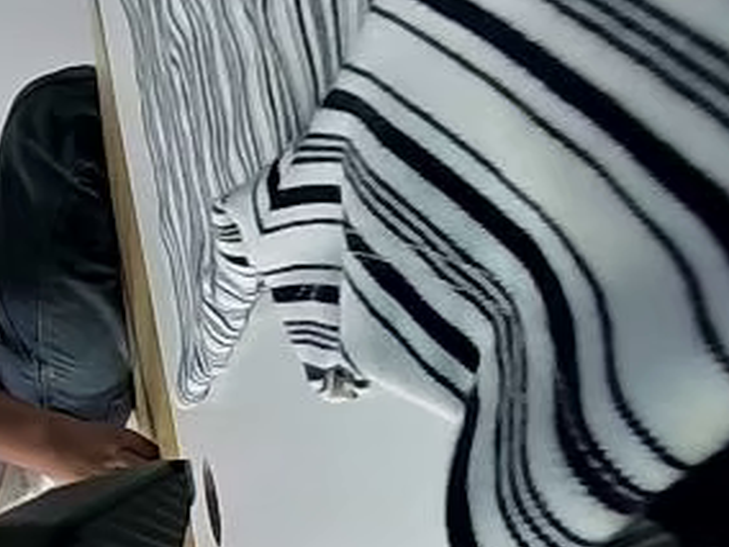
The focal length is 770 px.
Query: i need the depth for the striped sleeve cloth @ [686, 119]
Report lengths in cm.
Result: About 7.7 centimetres
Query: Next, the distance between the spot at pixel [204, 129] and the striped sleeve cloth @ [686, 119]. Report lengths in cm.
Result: About 20.4 centimetres
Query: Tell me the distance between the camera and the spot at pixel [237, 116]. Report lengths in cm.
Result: About 22.2 centimetres
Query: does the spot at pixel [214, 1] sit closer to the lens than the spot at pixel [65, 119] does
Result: Yes
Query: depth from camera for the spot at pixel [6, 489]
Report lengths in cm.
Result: About 101.6 centimetres
